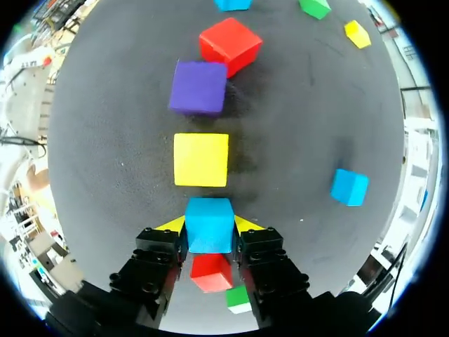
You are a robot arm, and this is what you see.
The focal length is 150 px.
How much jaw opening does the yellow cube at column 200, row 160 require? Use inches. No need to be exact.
My estimate is 1 in.

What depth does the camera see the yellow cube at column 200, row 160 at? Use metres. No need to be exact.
0.08 m, roughly.

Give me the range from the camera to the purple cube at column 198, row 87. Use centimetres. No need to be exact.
7 cm or so.

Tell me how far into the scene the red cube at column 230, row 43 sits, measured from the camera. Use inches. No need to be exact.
It's roughly 3 in from the lens.

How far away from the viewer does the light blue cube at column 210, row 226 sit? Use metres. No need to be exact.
About 0.08 m.

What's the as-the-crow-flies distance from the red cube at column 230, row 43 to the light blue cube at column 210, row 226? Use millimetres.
113 mm or so.

